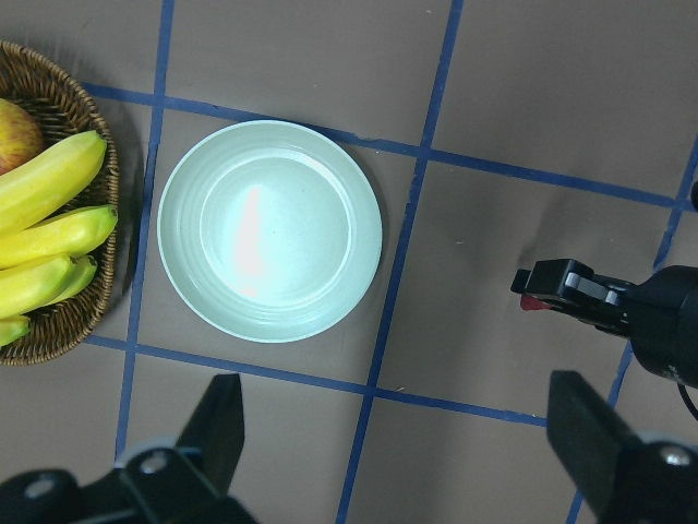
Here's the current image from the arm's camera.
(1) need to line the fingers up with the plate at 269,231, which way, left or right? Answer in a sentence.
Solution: With the gripper as reference, the plate at 269,231 sits to the left.
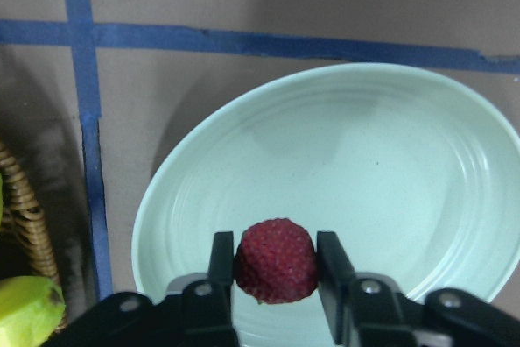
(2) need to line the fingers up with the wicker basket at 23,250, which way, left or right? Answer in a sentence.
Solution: With the gripper as reference, the wicker basket at 23,250 sits to the left.
